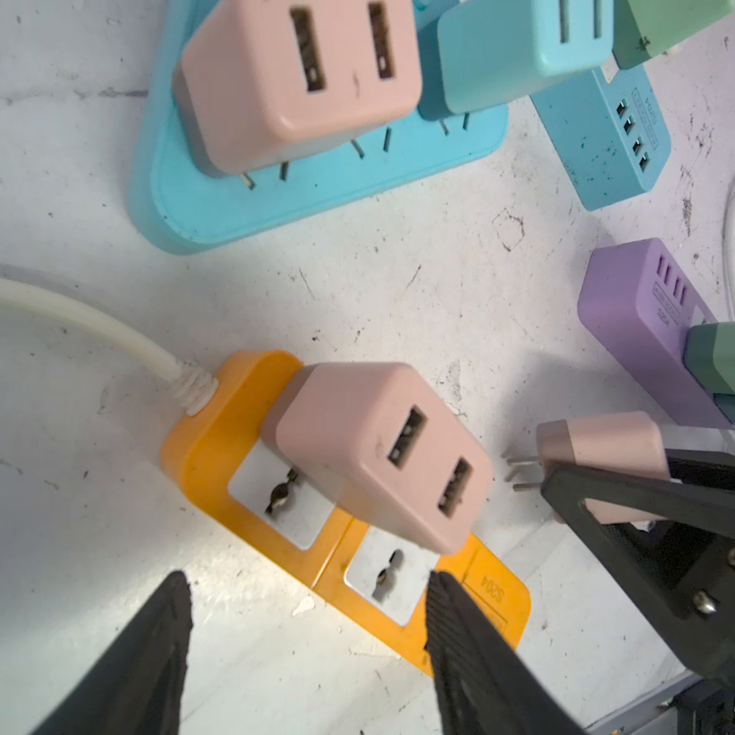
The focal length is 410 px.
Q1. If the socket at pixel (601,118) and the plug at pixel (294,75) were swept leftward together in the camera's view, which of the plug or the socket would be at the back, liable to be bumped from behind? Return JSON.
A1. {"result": "the socket"}

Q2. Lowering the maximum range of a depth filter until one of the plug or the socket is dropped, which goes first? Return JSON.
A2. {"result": "the socket"}

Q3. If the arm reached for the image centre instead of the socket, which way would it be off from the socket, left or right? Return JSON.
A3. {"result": "left"}

